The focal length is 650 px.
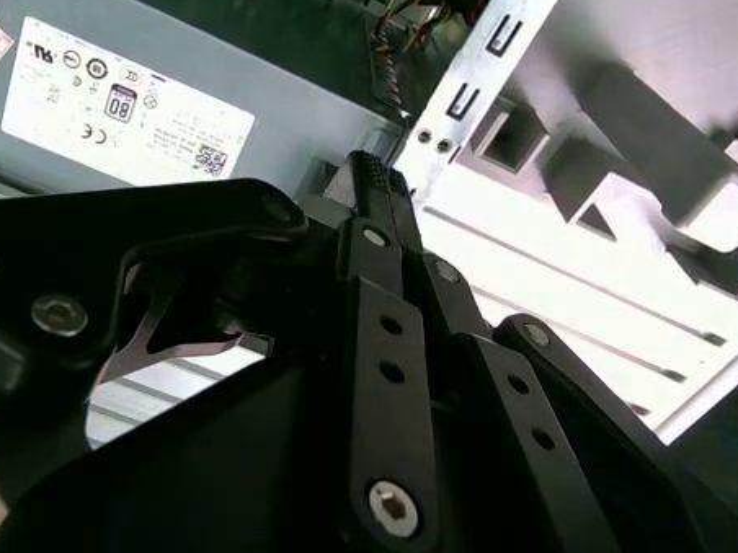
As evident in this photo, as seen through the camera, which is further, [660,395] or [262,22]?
[660,395]

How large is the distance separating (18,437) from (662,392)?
51.9 cm

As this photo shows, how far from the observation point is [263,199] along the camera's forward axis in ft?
0.382

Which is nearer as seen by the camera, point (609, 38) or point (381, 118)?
point (381, 118)

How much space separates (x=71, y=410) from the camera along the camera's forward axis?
0.075m

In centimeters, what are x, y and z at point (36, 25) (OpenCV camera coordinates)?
(-10.4, -7.8, 18.9)

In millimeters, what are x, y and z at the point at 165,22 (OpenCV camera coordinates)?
(-63, -79, 191)

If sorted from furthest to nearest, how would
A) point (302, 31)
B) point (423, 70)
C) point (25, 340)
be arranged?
point (423, 70) > point (302, 31) > point (25, 340)

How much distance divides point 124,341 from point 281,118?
13.1cm

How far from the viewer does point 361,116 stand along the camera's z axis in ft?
0.690

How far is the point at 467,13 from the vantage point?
19.5 cm

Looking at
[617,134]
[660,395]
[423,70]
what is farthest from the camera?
[660,395]

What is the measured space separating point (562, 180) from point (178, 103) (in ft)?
0.835

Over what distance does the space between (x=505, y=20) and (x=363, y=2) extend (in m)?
0.172

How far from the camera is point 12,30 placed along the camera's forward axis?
0.189 m

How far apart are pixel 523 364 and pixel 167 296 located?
0.189 feet

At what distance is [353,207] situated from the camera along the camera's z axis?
5.55 inches

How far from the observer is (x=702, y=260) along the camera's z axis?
1.402 ft

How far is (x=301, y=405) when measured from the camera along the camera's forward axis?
8.4 cm

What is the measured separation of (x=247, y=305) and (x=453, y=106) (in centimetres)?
11.0

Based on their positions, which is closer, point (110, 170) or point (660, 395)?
point (110, 170)

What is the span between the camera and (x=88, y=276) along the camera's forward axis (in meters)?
0.080

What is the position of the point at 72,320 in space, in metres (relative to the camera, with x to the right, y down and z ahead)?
(-0.035, 0.005, 0.073)
